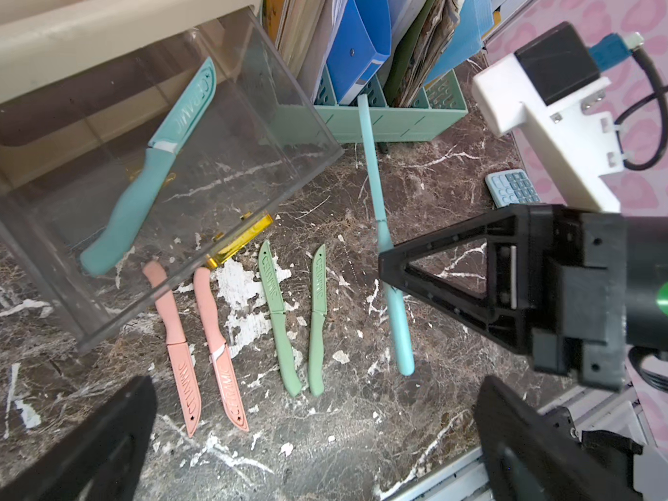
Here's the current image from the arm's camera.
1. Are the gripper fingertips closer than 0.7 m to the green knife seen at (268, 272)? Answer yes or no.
Yes
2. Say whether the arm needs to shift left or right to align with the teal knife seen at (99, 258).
Left
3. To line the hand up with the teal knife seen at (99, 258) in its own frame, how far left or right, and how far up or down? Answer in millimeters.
127 mm to the left / 25 mm down
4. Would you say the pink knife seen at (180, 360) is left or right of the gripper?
Left
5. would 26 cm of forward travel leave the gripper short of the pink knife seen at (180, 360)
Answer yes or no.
No
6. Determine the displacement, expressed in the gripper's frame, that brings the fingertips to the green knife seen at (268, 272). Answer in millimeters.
57 mm to the left / 162 mm down / 265 mm forward
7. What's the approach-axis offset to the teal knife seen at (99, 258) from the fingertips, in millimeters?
About 98 mm
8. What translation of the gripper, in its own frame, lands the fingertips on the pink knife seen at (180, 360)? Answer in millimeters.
139 mm to the left / 198 mm down / 175 mm forward
